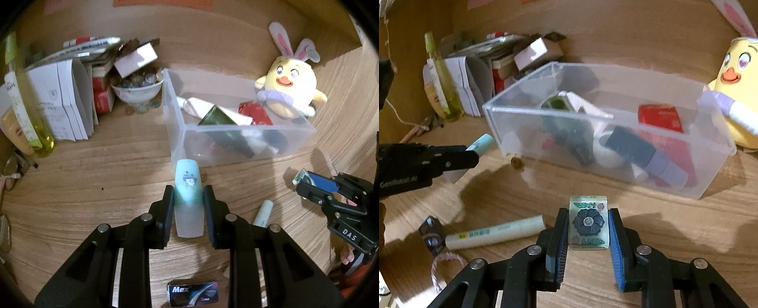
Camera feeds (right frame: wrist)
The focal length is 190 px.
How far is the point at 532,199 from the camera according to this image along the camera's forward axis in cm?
19.0

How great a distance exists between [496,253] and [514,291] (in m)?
0.118

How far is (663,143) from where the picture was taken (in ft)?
0.442

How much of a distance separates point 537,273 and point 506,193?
0.146 metres

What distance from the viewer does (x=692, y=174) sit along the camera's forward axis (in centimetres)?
14.1

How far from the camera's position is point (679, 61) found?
0.912 feet

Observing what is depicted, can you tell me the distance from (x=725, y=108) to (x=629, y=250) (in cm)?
21.3

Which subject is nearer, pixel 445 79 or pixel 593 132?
pixel 593 132

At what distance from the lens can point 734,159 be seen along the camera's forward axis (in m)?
0.189

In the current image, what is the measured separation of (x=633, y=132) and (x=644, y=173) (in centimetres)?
4.9

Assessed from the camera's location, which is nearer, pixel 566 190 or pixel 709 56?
pixel 566 190

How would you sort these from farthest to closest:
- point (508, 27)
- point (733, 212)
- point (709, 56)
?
point (508, 27)
point (709, 56)
point (733, 212)

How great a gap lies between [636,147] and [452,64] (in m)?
0.365

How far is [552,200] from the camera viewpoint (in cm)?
18.7

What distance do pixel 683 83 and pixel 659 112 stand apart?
0.064 metres

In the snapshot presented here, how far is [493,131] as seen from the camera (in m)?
0.223

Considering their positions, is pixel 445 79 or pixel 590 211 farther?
pixel 445 79

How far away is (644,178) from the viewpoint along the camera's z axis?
0.175 meters

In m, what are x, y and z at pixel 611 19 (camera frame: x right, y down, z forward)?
(0.074, -0.257, 0.280)

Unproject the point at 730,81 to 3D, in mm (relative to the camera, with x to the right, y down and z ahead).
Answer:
(215, -106, 169)

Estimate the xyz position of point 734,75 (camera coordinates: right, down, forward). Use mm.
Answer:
(218, -113, 162)

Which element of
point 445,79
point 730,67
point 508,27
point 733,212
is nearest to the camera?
point 733,212

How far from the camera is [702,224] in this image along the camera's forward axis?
13.8cm
